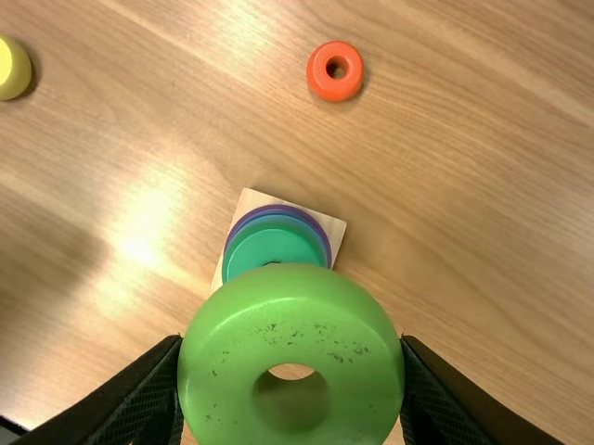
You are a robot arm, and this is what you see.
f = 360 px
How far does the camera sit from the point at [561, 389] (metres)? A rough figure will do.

Estimated at 0.30 metres.

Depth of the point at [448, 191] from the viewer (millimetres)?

Roughly 292 millimetres.

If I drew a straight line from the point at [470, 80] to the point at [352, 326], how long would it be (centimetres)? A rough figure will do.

It comes to 28 centimetres.

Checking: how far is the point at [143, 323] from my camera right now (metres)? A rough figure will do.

0.30 metres or so.

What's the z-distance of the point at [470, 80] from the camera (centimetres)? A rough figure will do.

Looks like 29 centimetres.

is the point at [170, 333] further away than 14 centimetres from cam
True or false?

True

